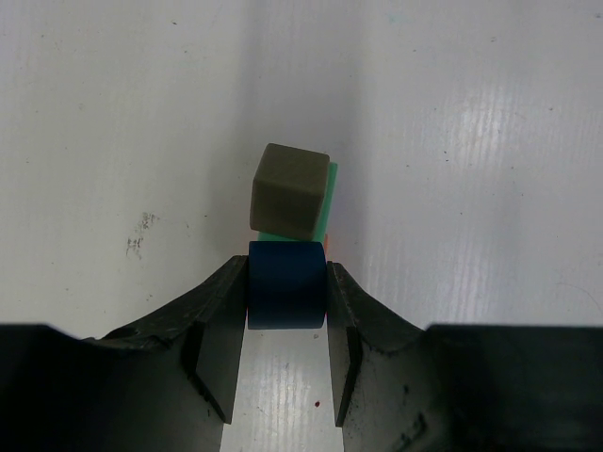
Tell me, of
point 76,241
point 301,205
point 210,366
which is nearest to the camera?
point 210,366

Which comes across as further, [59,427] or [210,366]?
[210,366]

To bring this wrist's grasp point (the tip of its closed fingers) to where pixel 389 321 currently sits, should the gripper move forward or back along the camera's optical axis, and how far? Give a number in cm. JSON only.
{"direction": "back", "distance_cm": 6.3}

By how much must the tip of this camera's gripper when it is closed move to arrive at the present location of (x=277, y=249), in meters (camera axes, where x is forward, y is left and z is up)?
(0.001, 0.004, 0.009)

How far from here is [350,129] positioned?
0.689ft

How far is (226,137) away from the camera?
209mm

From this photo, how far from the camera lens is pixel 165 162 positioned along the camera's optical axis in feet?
0.683

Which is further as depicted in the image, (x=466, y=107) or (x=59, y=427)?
(x=466, y=107)

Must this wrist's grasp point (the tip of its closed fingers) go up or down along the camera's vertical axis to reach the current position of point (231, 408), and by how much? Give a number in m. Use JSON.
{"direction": "down", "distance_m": 0.041}

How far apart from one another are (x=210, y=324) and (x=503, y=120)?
0.671ft

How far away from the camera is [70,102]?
20.7 centimetres

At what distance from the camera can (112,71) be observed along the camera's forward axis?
0.208 meters

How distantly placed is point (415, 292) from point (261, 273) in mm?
107

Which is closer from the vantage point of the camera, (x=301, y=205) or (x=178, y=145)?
(x=301, y=205)

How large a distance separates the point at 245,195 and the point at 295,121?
0.051m

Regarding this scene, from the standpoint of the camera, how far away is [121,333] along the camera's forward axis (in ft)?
0.248

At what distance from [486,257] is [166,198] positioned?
7.31 inches

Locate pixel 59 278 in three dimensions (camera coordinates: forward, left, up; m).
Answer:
(0.207, 0.137, -0.028)

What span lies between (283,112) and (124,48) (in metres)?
0.097

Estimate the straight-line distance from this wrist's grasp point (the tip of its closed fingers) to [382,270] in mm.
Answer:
81

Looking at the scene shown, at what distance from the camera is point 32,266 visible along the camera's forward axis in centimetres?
20.7

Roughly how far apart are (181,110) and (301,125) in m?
0.069

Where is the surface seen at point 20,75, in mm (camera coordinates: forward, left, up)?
(207, 159, 87)

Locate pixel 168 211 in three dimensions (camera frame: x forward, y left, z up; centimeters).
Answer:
(20.8, 7.5, 1.0)

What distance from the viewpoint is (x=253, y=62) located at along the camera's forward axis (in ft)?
0.686

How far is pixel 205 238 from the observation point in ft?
0.685

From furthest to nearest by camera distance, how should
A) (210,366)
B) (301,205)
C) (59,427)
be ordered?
(301,205)
(210,366)
(59,427)
